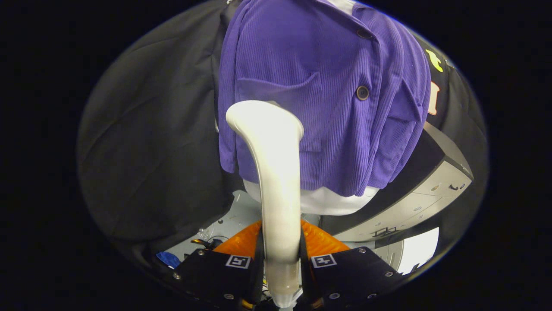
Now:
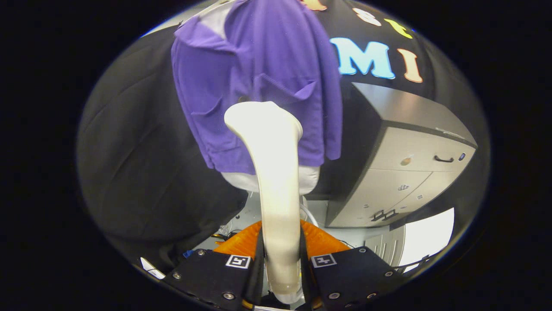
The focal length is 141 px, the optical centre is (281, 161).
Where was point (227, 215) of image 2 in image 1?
[209, 218]
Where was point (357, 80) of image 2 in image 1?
hidden
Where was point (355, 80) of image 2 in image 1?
hidden
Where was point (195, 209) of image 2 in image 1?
[174, 209]
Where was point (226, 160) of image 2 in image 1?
hidden
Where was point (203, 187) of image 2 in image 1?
[187, 183]
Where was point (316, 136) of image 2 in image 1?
[401, 156]
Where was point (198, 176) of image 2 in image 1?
[184, 170]
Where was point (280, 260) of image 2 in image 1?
moved
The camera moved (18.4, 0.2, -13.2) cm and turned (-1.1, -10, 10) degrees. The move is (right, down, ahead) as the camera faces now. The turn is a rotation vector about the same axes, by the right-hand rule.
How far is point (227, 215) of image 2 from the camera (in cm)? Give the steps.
Match in image 1: (209, 218)
Lens distortion: too large to triangulate
Depth ~ 114.2 cm
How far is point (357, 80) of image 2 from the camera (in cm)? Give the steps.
Match in image 1: hidden, so can't triangulate
Depth ~ 59.0 cm
